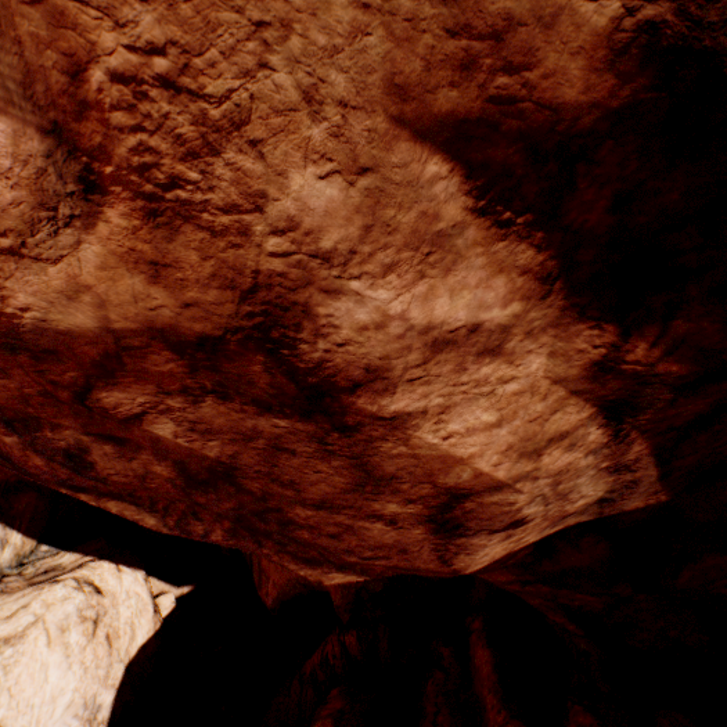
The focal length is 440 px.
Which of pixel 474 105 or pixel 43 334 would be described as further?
pixel 43 334

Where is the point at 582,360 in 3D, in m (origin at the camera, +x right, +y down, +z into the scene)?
(1.11, -0.01, 2.16)

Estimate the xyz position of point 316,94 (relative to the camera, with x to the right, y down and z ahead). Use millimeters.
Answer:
(-137, -804, 1345)

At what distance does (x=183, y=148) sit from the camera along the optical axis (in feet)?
4.67

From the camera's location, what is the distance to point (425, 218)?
5.25 feet

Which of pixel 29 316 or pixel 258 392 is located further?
pixel 258 392

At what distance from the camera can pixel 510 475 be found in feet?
8.51

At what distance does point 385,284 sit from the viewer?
1727 millimetres

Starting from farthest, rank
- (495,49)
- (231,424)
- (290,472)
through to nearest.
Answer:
(290,472) → (231,424) → (495,49)

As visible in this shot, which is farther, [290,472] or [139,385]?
[290,472]

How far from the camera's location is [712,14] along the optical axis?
1.12 meters

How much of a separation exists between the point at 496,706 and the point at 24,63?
8.40m

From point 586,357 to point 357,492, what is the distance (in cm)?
161

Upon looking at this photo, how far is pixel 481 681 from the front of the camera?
7066mm

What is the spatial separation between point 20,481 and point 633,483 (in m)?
13.1

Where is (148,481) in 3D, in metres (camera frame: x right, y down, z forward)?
(-1.59, 0.88, 3.42)

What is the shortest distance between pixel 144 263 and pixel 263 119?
27.1 inches

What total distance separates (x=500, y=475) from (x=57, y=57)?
2583 mm

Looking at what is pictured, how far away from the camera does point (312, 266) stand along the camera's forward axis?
1.67 meters

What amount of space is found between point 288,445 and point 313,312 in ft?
3.56

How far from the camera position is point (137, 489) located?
3.84 m

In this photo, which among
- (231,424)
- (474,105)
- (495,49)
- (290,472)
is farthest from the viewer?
(290,472)

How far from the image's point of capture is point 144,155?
1428 millimetres
